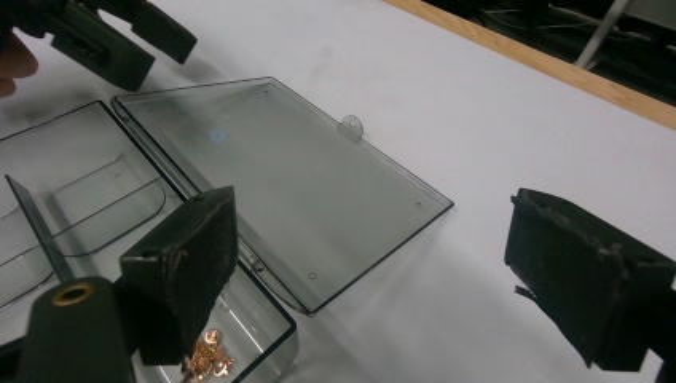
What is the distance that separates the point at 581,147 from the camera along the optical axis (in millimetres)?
258

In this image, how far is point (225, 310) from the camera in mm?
172

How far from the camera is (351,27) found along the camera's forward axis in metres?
0.358

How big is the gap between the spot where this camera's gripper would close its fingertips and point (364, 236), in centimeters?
9.4

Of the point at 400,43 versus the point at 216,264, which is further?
the point at 400,43

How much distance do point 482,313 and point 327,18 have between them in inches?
12.79

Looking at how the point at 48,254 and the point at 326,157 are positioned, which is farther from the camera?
the point at 326,157

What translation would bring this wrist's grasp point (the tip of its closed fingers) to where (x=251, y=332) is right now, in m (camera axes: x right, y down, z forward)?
(-0.050, 0.061, 0.054)

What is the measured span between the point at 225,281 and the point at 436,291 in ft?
0.426

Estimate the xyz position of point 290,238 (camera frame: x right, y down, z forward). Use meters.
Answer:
(-0.027, 0.027, 0.201)

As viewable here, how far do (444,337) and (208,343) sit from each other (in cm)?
11.3

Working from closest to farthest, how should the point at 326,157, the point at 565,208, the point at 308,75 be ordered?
the point at 565,208, the point at 326,157, the point at 308,75

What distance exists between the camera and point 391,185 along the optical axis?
0.749 feet

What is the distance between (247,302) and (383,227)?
0.087 meters

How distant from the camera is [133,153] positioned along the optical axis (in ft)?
0.781

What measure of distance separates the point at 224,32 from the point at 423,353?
1.099 feet

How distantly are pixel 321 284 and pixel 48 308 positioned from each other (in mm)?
136

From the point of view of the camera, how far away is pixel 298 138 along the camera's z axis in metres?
0.253

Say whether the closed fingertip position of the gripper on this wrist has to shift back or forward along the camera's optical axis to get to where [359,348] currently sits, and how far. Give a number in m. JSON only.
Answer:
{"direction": "forward", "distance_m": 0.052}

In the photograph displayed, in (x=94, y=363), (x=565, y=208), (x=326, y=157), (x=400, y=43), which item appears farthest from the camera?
(x=400, y=43)

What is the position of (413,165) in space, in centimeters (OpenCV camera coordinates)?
(5.3, -1.8, 24.1)

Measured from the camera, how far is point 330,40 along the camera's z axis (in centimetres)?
34.2

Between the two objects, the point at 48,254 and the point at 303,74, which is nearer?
the point at 48,254

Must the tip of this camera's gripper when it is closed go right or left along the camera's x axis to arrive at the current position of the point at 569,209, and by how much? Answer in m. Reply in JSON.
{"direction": "right", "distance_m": 0.045}

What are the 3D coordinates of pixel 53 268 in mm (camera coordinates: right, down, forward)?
(-146, 40, 177)

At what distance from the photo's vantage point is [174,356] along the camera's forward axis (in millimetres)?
67

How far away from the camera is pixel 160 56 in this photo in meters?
0.314
